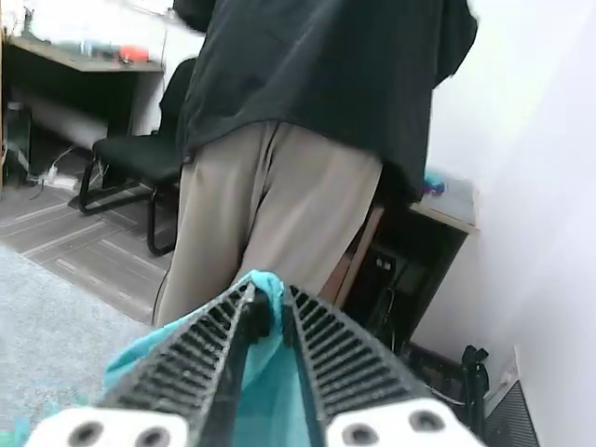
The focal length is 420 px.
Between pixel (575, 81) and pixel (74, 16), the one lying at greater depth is pixel (74, 16).
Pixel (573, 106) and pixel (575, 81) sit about 0.06 metres from each other.
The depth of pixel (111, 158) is 1.59 metres.
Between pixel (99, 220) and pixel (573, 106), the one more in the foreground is pixel (573, 106).
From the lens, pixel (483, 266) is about 1.20 metres away.
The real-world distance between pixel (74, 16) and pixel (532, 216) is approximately 2.13 metres.
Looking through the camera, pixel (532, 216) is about 1.08 metres away.
